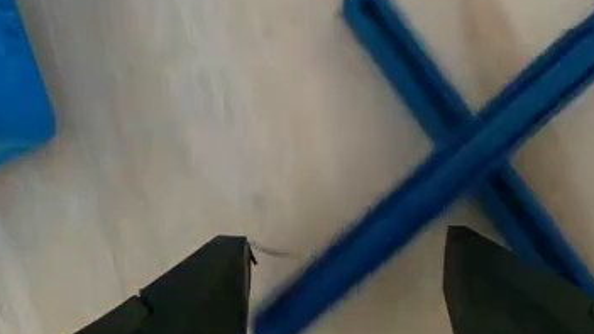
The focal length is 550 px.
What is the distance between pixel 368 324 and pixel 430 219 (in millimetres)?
29

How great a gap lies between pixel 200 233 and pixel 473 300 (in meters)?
0.063

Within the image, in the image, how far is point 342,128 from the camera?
0.400 ft

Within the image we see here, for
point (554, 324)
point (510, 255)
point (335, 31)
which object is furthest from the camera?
point (335, 31)

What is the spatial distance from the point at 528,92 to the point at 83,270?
0.107 m

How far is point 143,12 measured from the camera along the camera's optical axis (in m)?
0.131

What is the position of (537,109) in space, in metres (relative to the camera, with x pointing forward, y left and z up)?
(0.104, -0.046, 0.011)

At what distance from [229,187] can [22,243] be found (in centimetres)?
5.5

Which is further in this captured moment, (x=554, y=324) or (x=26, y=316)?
(x=26, y=316)

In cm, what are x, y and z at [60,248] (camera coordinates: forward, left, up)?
(13.4, 5.8, -2.0)

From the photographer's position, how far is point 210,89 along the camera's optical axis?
0.128m

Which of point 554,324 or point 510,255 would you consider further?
point 510,255

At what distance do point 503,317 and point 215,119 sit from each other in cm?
7.5

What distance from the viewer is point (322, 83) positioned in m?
0.123

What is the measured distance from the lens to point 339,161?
0.400 ft

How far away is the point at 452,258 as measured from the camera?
0.101m

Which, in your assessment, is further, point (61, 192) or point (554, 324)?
point (61, 192)

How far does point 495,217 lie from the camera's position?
115 mm

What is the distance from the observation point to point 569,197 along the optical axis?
0.371 feet

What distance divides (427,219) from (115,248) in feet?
0.240

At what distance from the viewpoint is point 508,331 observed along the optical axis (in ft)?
0.263

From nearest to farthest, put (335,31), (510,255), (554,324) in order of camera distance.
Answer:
(554,324) < (510,255) < (335,31)

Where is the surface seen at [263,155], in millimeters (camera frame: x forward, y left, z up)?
(125, 8, 3)
